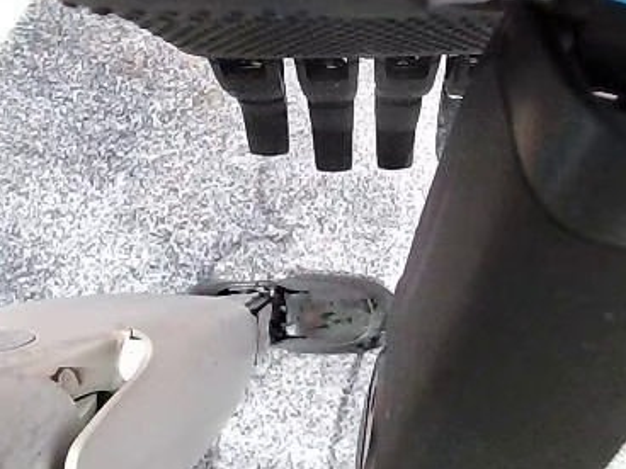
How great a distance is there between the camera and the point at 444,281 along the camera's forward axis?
0.064m

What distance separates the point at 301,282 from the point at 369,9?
0.411 metres

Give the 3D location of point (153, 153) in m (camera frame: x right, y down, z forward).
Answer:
(-0.152, -0.078, 0.510)

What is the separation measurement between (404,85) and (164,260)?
394 mm

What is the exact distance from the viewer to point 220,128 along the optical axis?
51.2 cm

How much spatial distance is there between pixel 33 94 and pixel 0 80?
1.33 inches

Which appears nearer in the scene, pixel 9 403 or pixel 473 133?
pixel 473 133

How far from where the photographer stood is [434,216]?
68 millimetres

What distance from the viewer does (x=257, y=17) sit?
3.00 inches

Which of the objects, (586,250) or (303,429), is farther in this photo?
(303,429)

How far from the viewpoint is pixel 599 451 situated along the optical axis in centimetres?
6.8

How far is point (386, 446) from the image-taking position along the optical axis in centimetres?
8.4

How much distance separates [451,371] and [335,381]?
1.414ft

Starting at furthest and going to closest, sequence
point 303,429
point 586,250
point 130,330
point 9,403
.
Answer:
point 303,429
point 130,330
point 9,403
point 586,250

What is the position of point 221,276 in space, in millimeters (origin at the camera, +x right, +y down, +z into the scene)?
(-83, 38, 493)

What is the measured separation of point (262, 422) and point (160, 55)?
0.366 m

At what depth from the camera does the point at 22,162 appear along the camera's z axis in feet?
1.673

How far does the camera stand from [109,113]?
1.692 feet

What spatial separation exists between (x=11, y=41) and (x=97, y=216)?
0.198 m

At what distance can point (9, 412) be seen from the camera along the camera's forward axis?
14.9 centimetres

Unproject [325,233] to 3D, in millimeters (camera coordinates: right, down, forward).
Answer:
(13, -1, 496)

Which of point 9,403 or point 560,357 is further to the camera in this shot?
point 9,403

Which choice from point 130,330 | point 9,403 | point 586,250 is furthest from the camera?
point 130,330
